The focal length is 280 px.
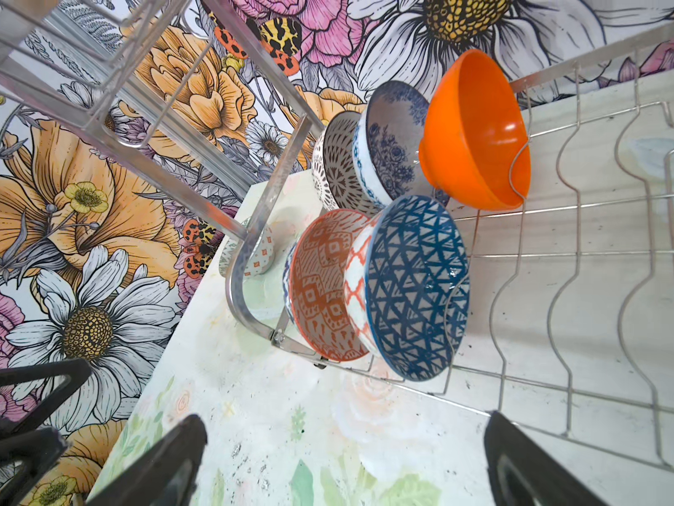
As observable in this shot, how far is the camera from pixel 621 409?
17.1cm

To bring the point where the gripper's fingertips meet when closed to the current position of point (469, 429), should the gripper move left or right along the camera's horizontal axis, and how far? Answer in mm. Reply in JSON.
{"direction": "right", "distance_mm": 104}

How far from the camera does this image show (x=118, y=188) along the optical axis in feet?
2.023

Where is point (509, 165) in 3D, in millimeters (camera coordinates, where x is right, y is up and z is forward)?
(149, 70, 245)

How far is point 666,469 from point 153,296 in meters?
0.797

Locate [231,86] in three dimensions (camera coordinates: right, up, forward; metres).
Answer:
(-0.191, 0.281, 0.533)

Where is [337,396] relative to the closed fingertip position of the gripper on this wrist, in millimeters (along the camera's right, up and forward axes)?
(0, -92, 210)

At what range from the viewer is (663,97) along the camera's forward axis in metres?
0.248

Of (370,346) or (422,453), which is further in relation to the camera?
(422,453)

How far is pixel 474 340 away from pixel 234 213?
70.8cm

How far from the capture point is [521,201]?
22.3cm

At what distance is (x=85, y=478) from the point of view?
0.570 meters

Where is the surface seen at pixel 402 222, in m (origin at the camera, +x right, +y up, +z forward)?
(0.051, 0.021, 0.219)

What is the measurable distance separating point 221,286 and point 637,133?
63.3 cm

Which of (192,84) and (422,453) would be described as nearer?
(422,453)

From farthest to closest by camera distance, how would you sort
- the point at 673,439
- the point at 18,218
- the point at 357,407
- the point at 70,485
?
the point at 70,485, the point at 18,218, the point at 357,407, the point at 673,439

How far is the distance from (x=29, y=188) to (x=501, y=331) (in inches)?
30.27

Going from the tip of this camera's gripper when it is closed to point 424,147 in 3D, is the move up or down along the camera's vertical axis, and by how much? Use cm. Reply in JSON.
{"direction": "up", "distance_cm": 12.9}

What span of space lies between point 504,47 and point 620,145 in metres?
0.150

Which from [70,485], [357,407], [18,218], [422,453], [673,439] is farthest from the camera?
[70,485]

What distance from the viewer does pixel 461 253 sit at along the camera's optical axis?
0.222 metres

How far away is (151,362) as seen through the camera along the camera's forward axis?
0.655 meters

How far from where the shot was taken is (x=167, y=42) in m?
0.503

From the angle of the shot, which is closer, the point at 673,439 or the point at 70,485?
the point at 673,439

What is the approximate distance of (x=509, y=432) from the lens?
0.249 ft

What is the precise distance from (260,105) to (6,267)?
1.697 ft

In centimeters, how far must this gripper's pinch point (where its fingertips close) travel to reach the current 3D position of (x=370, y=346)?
7.7
